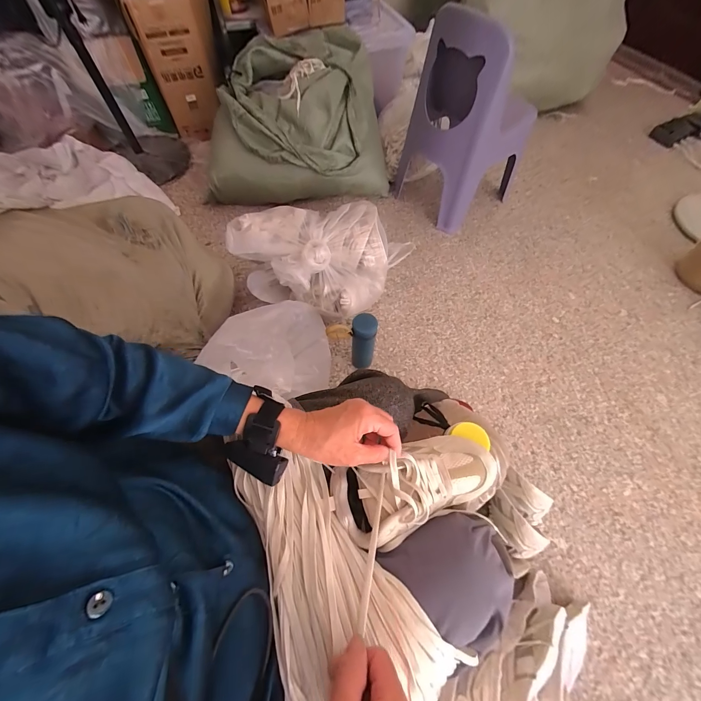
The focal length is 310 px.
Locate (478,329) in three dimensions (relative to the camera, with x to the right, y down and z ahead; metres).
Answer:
(0.424, -0.071, 1.015)

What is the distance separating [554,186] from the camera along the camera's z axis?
1303 millimetres

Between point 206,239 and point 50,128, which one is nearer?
point 206,239

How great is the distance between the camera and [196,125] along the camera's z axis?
1.479m

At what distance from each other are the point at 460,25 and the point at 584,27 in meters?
1.005

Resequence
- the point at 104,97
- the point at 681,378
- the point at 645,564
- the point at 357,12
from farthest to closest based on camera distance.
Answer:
1. the point at 104,97
2. the point at 357,12
3. the point at 681,378
4. the point at 645,564

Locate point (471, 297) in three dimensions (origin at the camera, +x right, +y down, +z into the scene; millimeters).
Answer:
(423, -186, 1070)

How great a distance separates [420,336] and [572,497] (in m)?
0.583

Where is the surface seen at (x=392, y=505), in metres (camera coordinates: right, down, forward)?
(0.050, 0.188, 0.371)

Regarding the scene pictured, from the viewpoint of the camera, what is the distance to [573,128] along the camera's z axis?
4.959 ft

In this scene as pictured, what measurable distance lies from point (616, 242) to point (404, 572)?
4.709 ft

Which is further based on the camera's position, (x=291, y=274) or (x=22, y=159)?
(x=22, y=159)

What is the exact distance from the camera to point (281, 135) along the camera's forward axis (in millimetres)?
1076

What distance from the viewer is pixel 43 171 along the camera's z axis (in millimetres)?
1397

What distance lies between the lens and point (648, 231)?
3.988 ft

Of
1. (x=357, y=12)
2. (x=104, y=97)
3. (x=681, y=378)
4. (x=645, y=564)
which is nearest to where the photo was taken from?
(x=645, y=564)

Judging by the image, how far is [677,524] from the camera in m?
0.757

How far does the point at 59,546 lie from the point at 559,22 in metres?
2.043

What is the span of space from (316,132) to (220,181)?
0.464 m

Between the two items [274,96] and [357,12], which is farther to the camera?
[357,12]

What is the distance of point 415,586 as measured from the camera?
0.333 meters

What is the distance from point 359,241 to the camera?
86.0 cm

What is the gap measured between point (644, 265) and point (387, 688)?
1.508 meters
